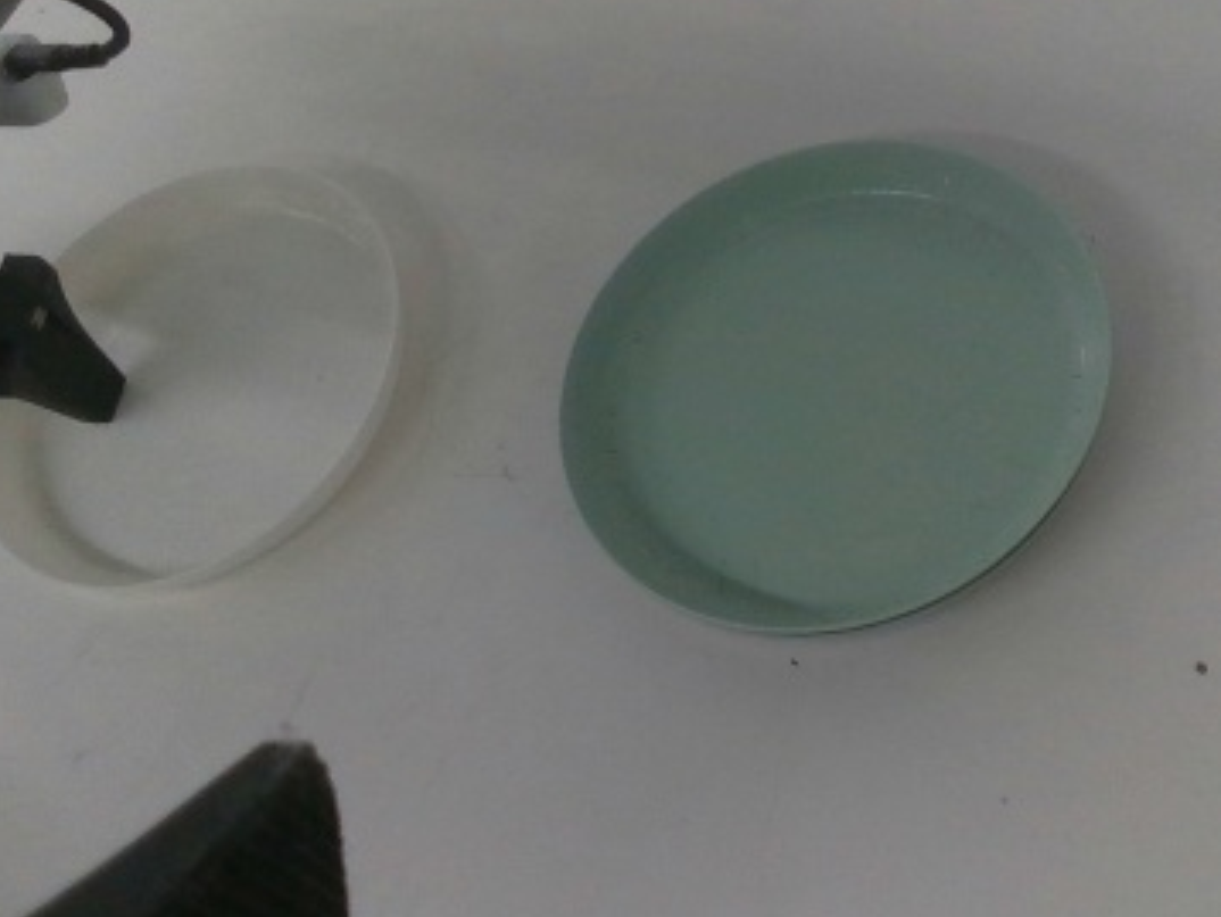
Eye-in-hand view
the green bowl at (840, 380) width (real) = 0.186 metres
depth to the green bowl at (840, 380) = 0.525 metres
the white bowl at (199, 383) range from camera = 0.616 metres
